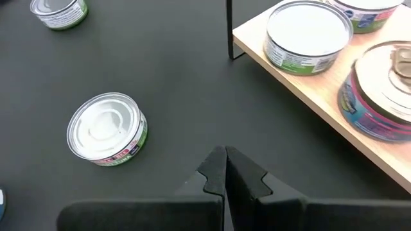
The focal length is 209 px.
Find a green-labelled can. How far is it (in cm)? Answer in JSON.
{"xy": [108, 129], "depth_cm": 23.5}
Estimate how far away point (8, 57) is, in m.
0.36
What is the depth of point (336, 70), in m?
0.23
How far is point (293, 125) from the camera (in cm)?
25.0
